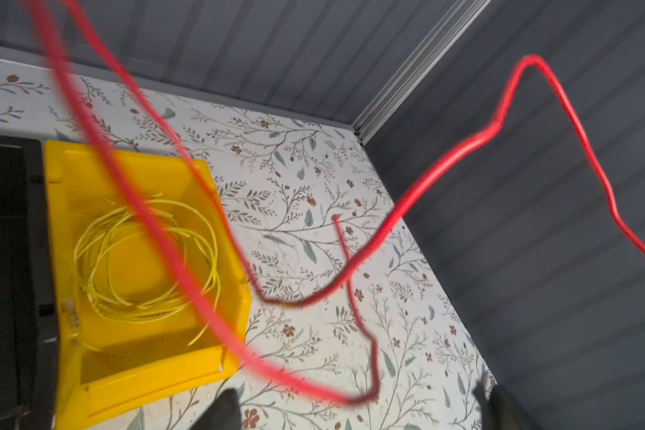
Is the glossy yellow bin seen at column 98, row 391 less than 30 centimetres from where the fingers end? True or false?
true
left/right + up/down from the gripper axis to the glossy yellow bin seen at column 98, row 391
16.5 centimetres to the left; 11.0 centimetres down
